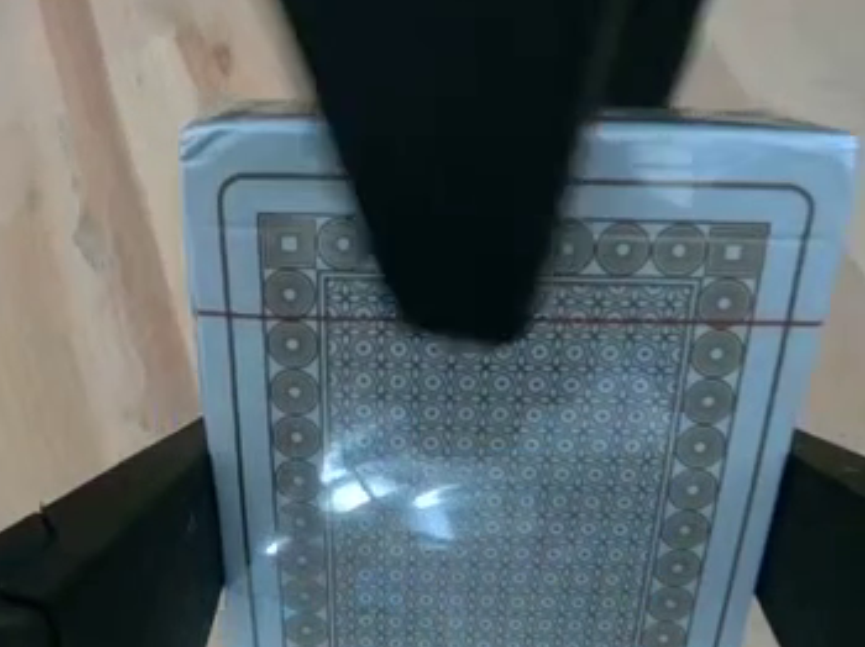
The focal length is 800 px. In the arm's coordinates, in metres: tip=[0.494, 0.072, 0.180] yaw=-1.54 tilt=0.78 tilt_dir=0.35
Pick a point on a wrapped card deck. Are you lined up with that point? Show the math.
Wrapped card deck: at (517, 475)
Going straight down, the gripper lands at: (476, 446)
Gap right in the picture: about 0.009 m
Gap up in the picture: about -0.007 m
Picture right, in the arm's axes = (cos(yaw), sin(yaw)) = (cos(-1.54), sin(-1.54)) = (0.031, -1.000)
Picture up, in the arm's axes = (-sin(yaw), cos(yaw)) = (1.000, 0.031)
Move = gap right * picture right + gap up * picture up = 0.009 * (0.031, -1.000) + (-0.007) * (1.000, 0.031) = (-0.007, -0.009) m
Goal = tip + move = (0.494, 0.072) + (-0.007, -0.009) = (0.487, 0.063) m
Distance to move = sqrt((-0.007)^2 + (-0.009)^2) = 0.011 m
Lined up (within 0.02 m)? 0.011 < 0.02, so yes
